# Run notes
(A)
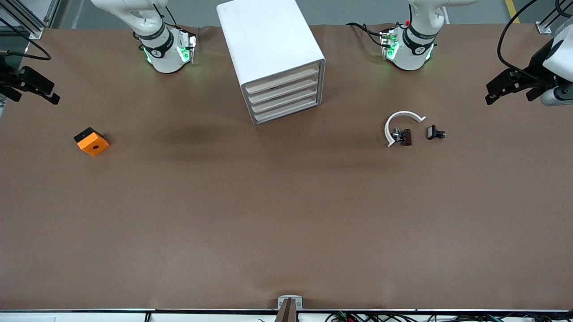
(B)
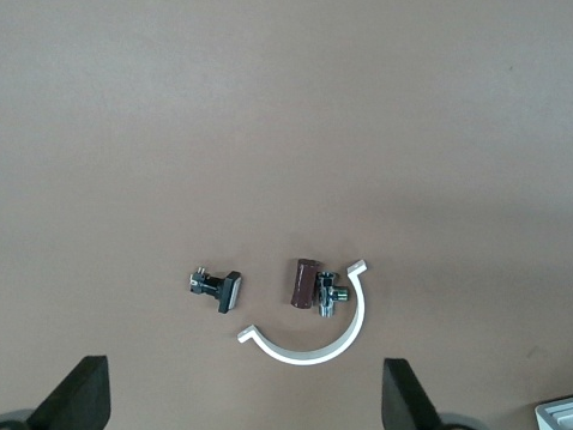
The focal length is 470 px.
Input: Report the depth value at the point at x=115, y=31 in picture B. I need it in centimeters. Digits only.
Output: 58
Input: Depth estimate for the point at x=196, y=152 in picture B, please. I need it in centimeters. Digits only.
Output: 61
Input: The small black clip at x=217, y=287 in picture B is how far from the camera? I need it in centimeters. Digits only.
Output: 62
